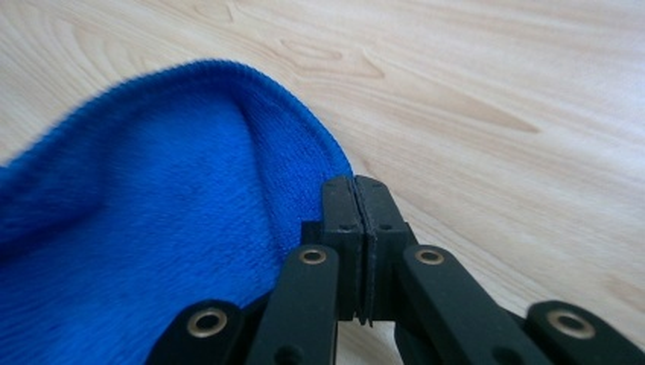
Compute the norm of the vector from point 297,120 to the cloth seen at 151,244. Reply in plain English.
Close to 7.0 cm.

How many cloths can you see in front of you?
I can see one cloth.

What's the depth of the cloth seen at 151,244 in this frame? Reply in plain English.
About 10.9 cm from the camera.

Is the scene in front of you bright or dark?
Bright and evenly lit

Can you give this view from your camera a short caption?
Gripper at the edge of a blue cloth

